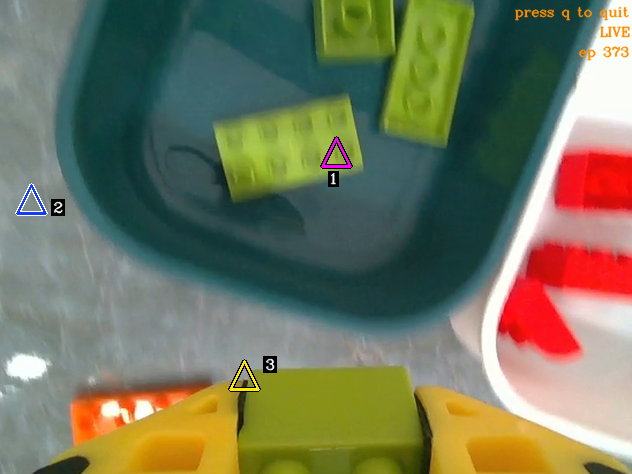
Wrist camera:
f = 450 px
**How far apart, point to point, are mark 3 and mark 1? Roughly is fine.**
about 120 mm

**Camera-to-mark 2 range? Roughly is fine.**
about 205 mm

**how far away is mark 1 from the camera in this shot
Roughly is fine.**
about 210 mm

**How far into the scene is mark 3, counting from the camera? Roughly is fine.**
about 231 mm

